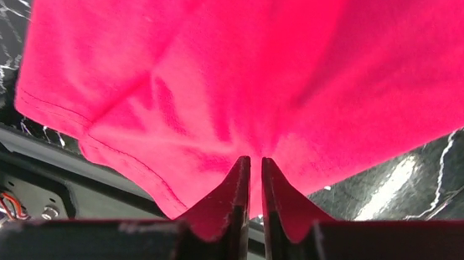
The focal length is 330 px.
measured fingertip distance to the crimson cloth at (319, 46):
5.9 centimetres
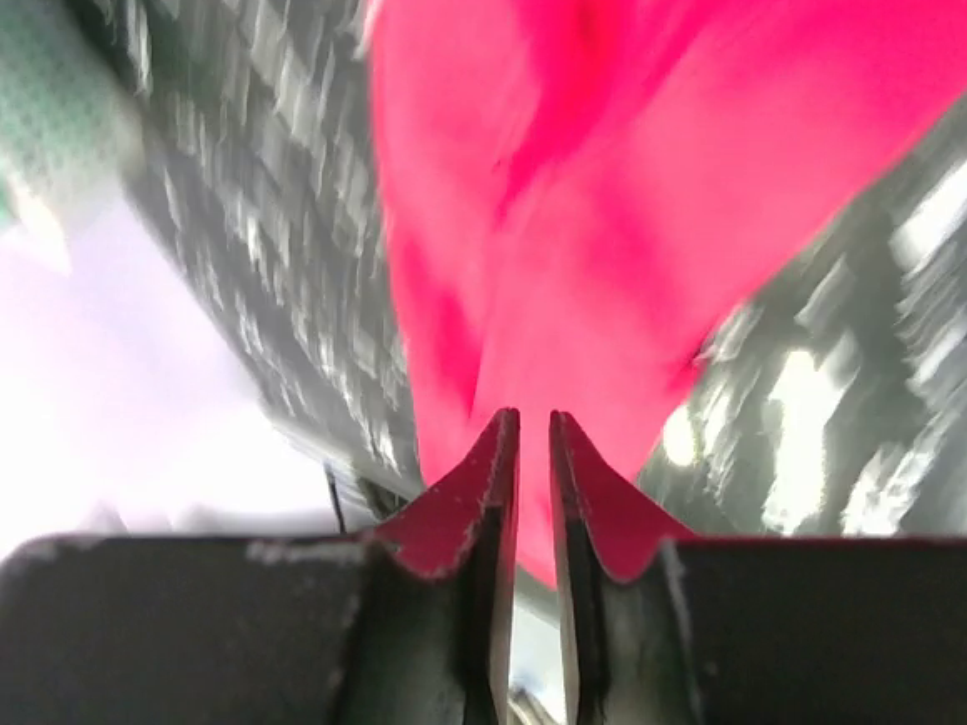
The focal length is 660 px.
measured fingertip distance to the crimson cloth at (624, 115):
13.6 centimetres
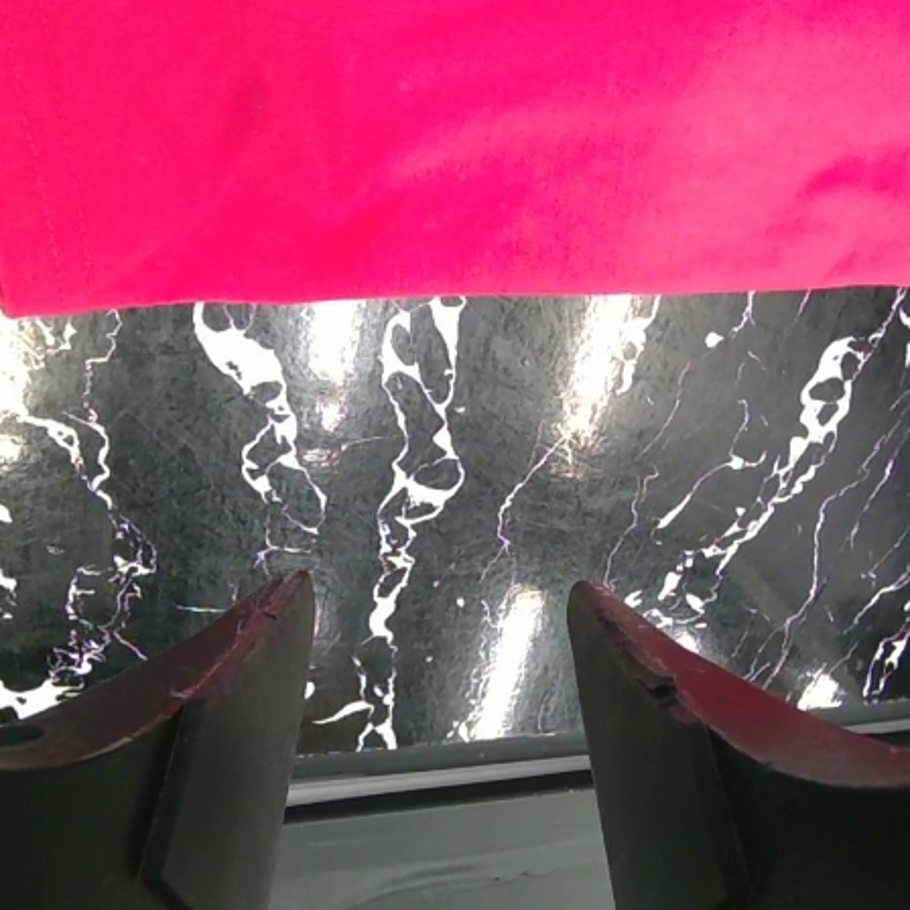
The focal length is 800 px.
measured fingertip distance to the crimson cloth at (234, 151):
12.0 centimetres
